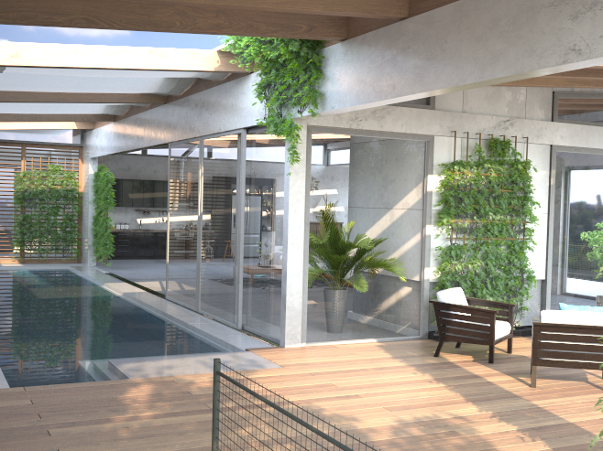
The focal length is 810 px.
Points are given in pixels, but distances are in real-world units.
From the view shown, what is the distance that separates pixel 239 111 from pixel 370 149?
208 cm

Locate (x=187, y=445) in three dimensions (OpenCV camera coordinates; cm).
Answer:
(-79, 154, 571)

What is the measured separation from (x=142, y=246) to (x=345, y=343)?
1464cm

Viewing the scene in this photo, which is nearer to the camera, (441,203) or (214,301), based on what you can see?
(441,203)

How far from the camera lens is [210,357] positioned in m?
9.01

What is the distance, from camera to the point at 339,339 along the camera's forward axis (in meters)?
10.0

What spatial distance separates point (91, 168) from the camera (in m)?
21.1

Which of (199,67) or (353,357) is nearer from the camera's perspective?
(353,357)

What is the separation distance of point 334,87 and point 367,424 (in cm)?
375

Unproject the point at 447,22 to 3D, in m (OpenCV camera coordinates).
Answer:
(1.21, -1.68, 6.67)

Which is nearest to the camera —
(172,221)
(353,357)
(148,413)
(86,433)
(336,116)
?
(86,433)

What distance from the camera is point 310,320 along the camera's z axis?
9.83 metres

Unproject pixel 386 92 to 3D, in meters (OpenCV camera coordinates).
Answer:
(0.79, -1.24, 7.57)

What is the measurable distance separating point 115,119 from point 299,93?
10.3 meters

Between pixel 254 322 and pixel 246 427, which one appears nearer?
pixel 246 427

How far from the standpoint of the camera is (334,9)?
274 inches

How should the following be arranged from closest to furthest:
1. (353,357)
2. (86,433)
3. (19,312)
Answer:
(86,433) → (353,357) → (19,312)

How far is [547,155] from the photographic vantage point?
11258 millimetres

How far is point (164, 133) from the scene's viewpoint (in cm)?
1459

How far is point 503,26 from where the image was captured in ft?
19.7

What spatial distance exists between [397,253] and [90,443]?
5.42 metres

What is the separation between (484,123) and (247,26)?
4136 mm

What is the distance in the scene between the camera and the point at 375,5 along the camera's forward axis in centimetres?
713
